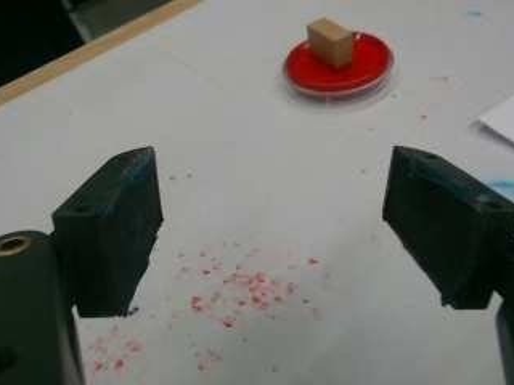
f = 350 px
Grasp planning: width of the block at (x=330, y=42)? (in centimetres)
2.5 centimetres
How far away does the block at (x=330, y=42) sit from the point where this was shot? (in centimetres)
23.4 centimetres
